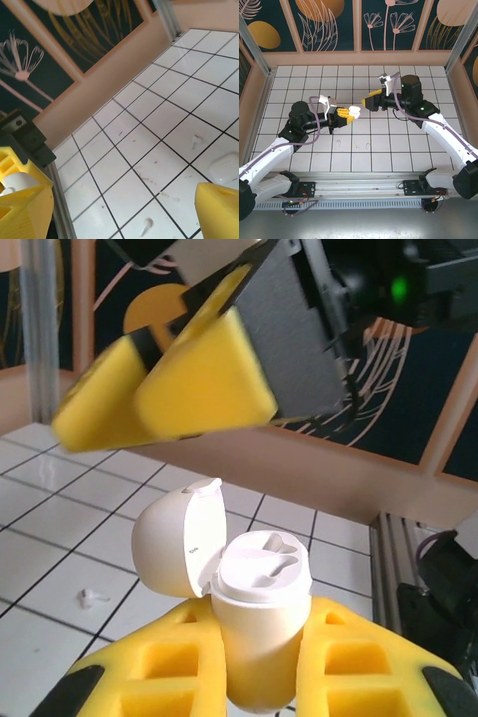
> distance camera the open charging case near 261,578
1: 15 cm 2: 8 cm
2
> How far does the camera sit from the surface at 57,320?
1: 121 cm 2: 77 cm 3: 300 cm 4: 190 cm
2
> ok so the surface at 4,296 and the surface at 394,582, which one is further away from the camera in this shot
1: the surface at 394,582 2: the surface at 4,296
2
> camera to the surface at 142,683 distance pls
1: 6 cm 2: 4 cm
1
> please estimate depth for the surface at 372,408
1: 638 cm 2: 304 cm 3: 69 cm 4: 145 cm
3
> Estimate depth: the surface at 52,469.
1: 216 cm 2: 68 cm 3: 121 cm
2
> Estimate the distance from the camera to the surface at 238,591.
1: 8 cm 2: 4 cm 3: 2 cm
1
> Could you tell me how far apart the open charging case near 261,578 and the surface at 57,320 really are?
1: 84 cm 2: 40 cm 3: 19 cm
1
